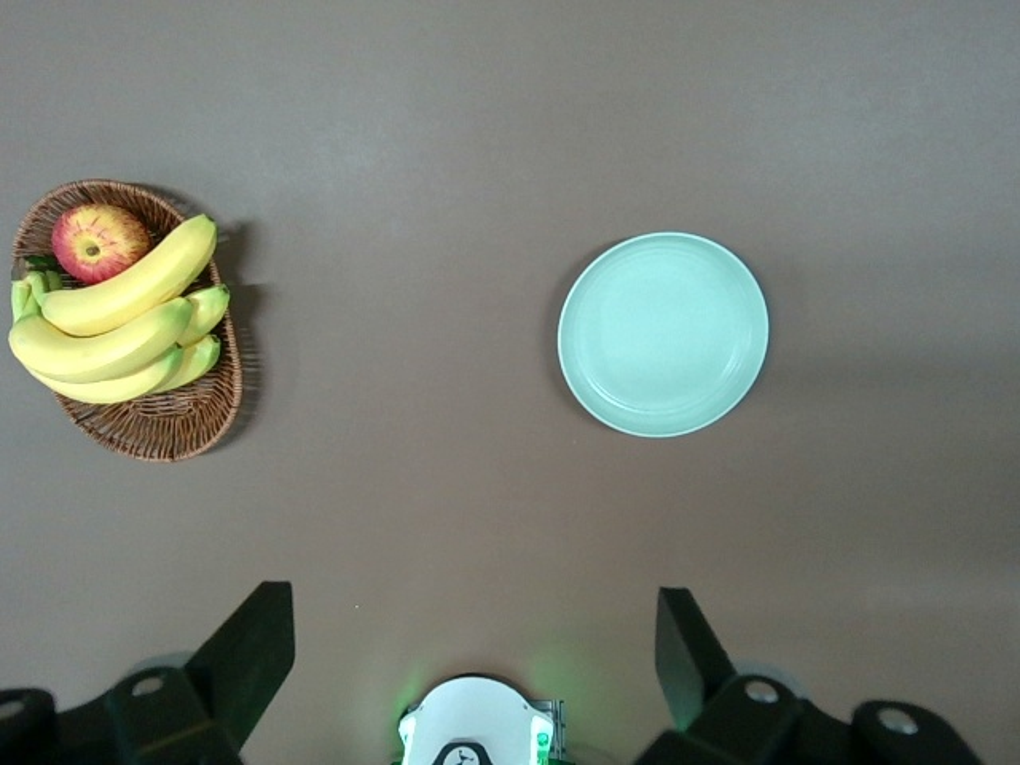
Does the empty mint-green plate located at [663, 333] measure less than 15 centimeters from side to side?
no
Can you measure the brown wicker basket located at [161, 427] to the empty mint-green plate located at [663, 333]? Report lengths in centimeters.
53.2 centimeters
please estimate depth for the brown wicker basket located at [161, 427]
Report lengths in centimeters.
65.2 centimeters
